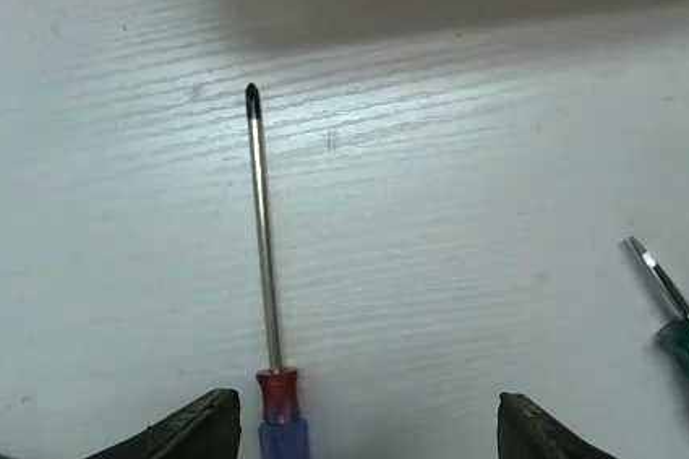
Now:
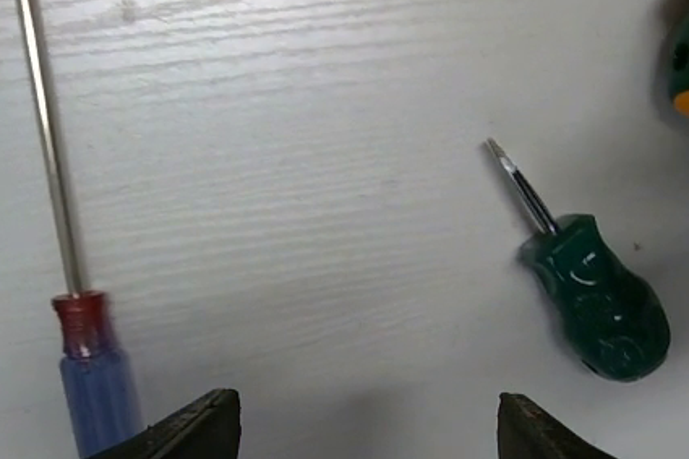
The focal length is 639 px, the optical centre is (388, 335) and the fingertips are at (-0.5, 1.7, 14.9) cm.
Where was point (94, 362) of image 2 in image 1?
[287, 428]
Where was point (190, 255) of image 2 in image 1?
[369, 337]
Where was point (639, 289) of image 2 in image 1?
out of view
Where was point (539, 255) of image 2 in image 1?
[677, 340]
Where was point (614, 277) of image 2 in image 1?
out of view
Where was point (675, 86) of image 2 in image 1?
out of view
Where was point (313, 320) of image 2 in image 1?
[469, 395]
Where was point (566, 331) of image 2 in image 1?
out of view
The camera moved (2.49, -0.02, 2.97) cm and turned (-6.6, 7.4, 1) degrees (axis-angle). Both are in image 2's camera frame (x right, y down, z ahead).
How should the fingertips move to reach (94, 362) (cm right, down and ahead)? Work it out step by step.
Match in image 1: (287, 428)
Lens distortion: small
Without the rotation = (287, 428) rotated by (6.6, -7.4, -1) degrees = (203, 358)
Parallax in x = 203 − 94 = 109 px
Pixels from centre = 203 − 388 = -185 px
Depth = (focal length × move right − pixels from centre × move ahead) / parallax = (639 × 2.49 − (-185) × 2.97) / 109 = (1591.11 − (-549.45)) / 109 = 2140.56 / 109 = 19.6 cm
Right of the camera = (x − centre x) × depth / focal length = (94 − 388) × 19.6 / 639 = -9.0 cm
Down from the camera = (y − centre y) × depth / focal length = (362 − 335) × 19.6 / 639 = 0.8 cm
From the fingertips = (right, down, depth) − fingertips = (-9.0, 0.8, 19.6) − (-0.5, 1.7, 14.9) = (-8.5, -0.9, 4.7) cm
Is that point where the fingertips would close? no
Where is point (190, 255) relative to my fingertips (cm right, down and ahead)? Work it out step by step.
Match in image 1: (369, 337)
Lens distortion: small
Without the rotation = (369, 337) rotated by (6.6, -7.4, -1) degrees = (285, 264)
Parallax in x = 285 − 190 = 95 px
Pixels from centre = 285 − 388 = -103 px
Depth = (focal length × move right − pixels from centre × move ahead) / parallax = (639 × 2.49 − (-103) × 2.97) / 95 = (1591.11 − (-305.91)) / 95 = 1897.02 / 95 = 20.0 cm
Right of the camera = (x − centre x) × depth / focal length = (190 − 388) × 20.0 / 639 = -6.2 cm
Down from the camera = (y − centre y) × depth / focal length = (255 − 335) × 20.0 / 639 = -2.5 cm
From the fingertips = (right, down, depth) − fingertips = (-6.2, -2.5, 20.0) − (-0.5, 1.7, 14.9) = (-5.7, -4.2, 5.1) cm
Is that point where the fingertips would close? no
